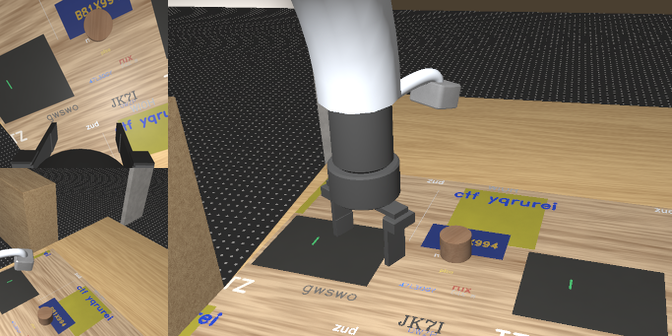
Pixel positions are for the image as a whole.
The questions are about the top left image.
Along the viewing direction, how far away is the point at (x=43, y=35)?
18.5cm
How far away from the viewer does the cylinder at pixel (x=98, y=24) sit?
14.8cm
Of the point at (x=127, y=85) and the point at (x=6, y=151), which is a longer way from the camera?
the point at (x=6, y=151)
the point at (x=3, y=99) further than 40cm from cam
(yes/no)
no
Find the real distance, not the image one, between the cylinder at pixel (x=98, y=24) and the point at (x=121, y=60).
6.4cm
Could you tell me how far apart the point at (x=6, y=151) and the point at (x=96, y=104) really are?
151.7cm
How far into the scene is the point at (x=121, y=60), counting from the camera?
18.2cm
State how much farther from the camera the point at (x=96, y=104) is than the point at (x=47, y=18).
2.9cm
